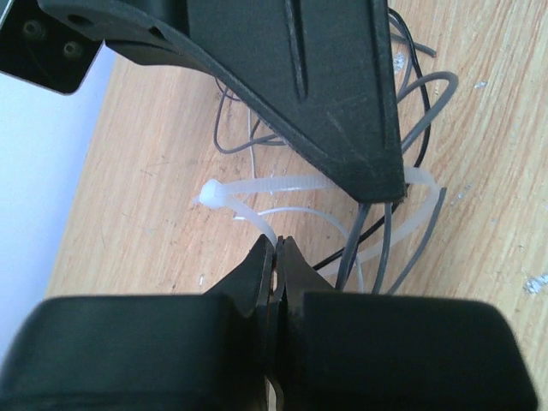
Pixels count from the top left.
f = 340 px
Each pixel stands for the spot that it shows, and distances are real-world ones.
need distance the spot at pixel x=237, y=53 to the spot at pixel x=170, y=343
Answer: Roughly 8.6 cm.
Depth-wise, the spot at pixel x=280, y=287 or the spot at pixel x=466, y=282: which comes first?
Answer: The spot at pixel x=280, y=287.
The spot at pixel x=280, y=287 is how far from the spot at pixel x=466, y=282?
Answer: Looks like 11.3 cm.
